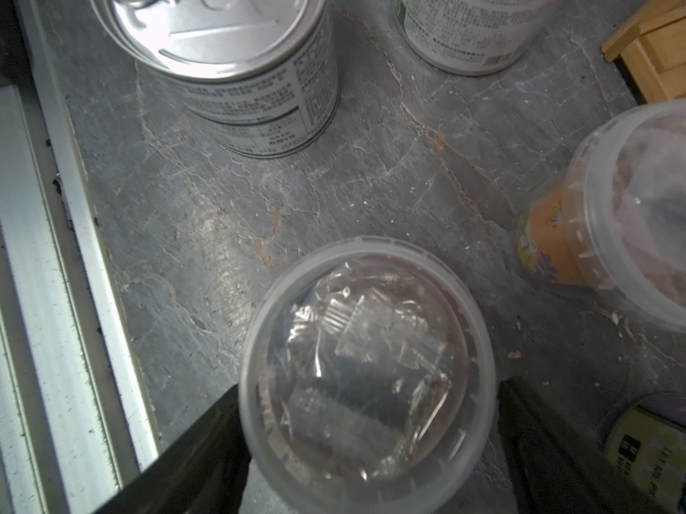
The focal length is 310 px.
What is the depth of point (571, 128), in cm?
16.7
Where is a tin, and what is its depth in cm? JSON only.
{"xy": [471, 13], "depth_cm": 13.2}
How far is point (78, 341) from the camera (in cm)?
13.6
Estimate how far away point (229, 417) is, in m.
0.08
